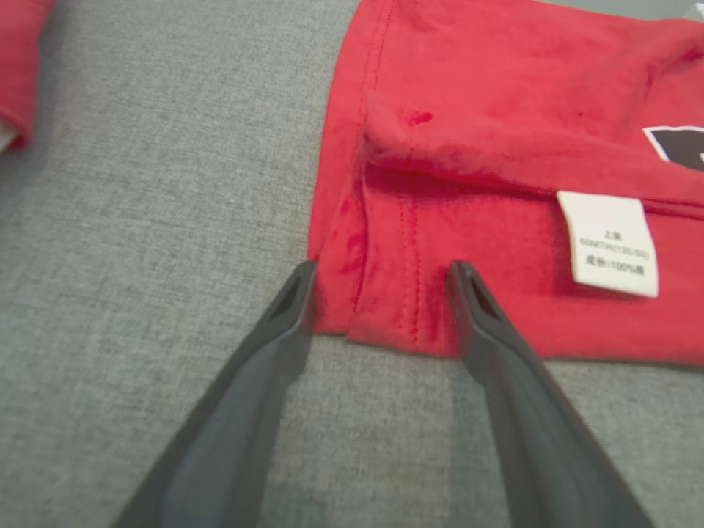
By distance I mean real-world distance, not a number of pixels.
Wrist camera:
The straight-line distance between pixel 376,439 and pixel 199,280 is 6 centimetres.
Pixel 362,220 lies at a distance from pixel 4,430 of about 9 centimetres.
Looking through the camera, pixel 4,430 is about 8 centimetres away.
Comparing how far pixel 609,94 and pixel 376,439 are from the camera, the farther is pixel 609,94.
For pixel 462,439 versus pixel 362,220, closer to the camera is pixel 462,439.
The camera sees pixel 140,408 at a depth of 8 centimetres.
Pixel 199,280 has a depth from the camera of 9 centimetres.
